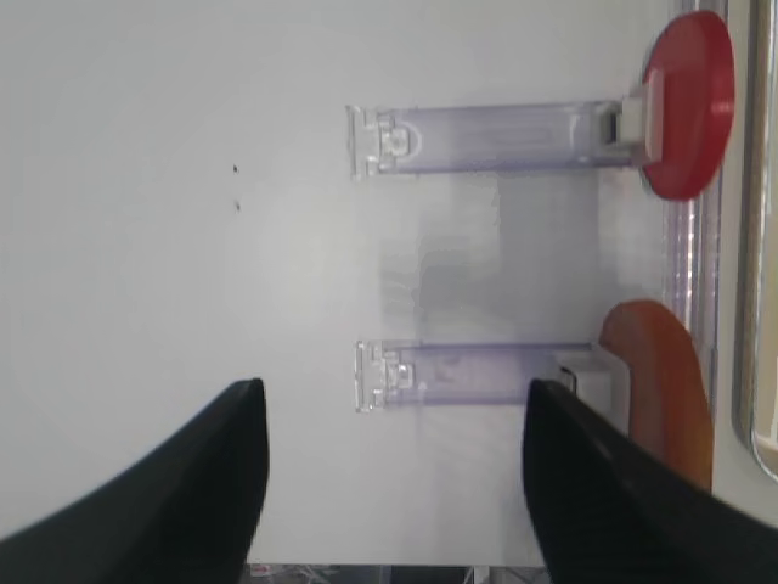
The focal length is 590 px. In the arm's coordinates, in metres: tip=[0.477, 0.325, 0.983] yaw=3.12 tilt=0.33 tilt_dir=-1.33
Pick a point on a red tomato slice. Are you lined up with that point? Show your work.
Red tomato slice: at (688, 102)
Going straight down, the gripper lands at: (421, 293)
Error right in the picture ~ 0.113 m
Error up in the picture ~ 0.087 m
Picture right, in the arm's axes = (cos(yaw), sin(yaw)) = (cos(3.12), sin(3.12)) = (-1.000, 0.022)
Picture up, in the arm's axes = (-sin(yaw), cos(yaw)) = (-0.022, -1.000)
Move = error right * picture right + error up * picture up = 0.113 * (-1.000, 0.022) + 0.087 * (-0.022, -1.000) = (-0.115, -0.085) m
New position = tip + move = (0.477, 0.325) + (-0.115, -0.085) = (0.362, 0.240) m
Length of the move = sqrt((-0.115)**2 + (-0.085)**2) = 0.143 m
Lined up (within 0.02 m)? 0.143 >= 0.02, so no
